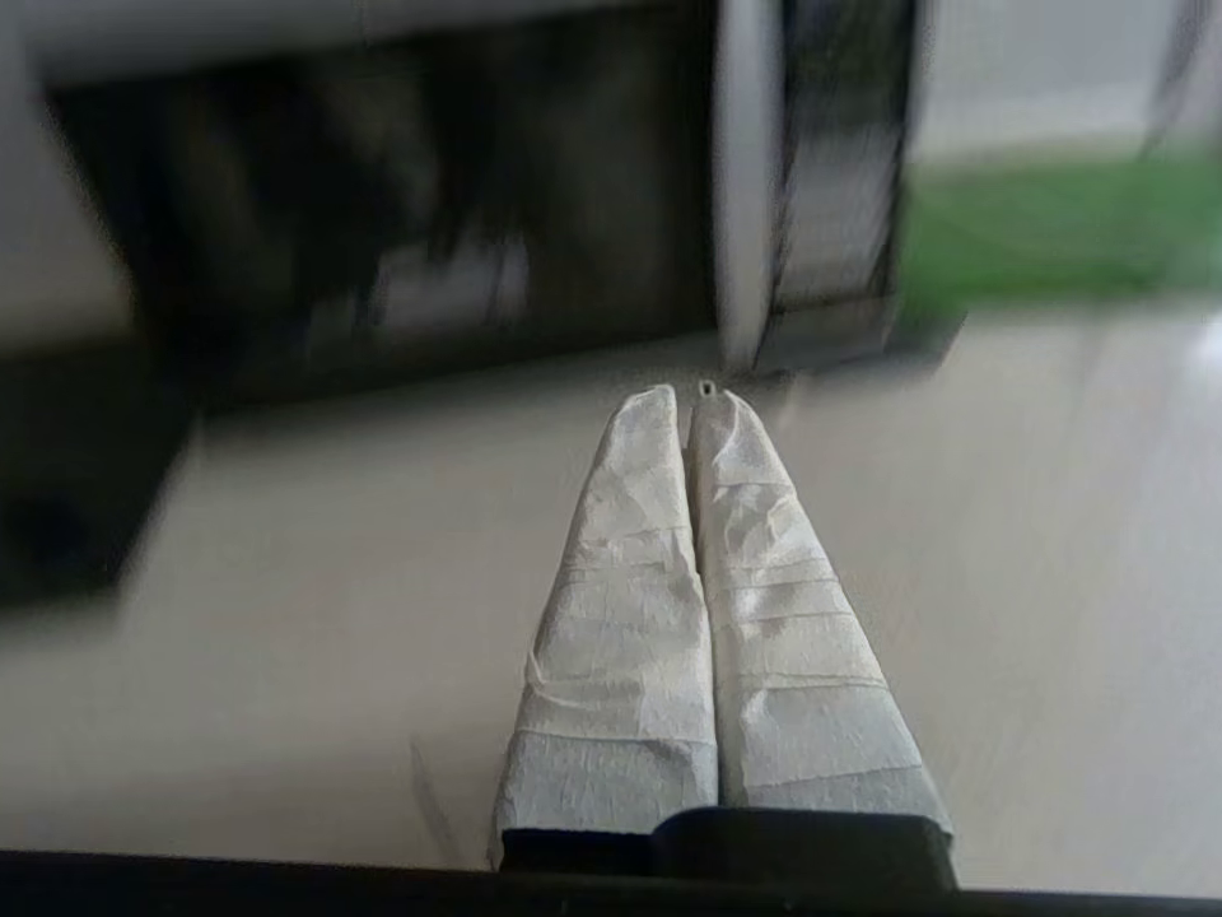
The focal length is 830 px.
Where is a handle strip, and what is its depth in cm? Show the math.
Position in the image: (745, 178)
Edges: (713, 185), (778, 185)
Apparent size = 778 - 713 = 65 px
Real size ≈ 3.9 cm
Distance from the camera = focal length · real size / apparent size = 830 · 3.9 / 65 = 49.8 cm
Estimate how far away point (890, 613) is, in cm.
42.6
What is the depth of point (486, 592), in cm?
46.6
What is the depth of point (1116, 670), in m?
0.388
